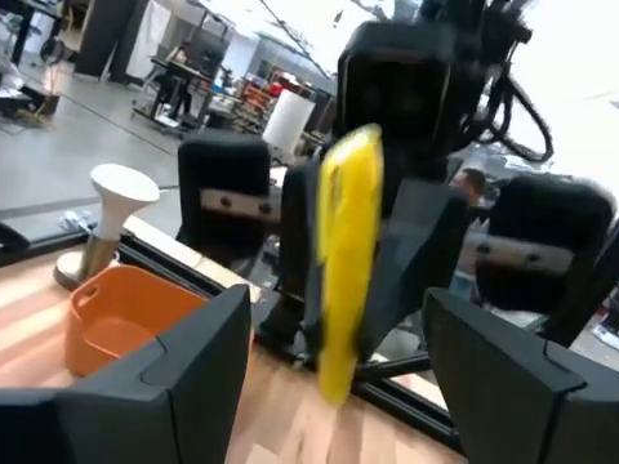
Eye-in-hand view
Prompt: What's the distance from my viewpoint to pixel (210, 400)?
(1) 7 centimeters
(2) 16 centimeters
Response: (1)

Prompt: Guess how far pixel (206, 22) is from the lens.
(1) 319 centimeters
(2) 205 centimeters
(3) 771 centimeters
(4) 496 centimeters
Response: (4)

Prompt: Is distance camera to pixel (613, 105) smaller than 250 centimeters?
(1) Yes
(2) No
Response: (2)

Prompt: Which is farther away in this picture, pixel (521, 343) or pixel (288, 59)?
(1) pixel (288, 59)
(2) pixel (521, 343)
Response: (1)

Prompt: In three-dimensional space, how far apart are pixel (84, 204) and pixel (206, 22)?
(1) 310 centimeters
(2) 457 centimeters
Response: (1)

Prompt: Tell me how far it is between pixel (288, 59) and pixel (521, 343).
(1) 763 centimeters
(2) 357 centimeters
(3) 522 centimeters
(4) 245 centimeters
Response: (3)

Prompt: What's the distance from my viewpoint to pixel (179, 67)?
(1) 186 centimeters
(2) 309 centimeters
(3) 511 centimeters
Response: (3)

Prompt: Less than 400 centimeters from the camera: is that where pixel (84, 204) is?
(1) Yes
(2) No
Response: (1)

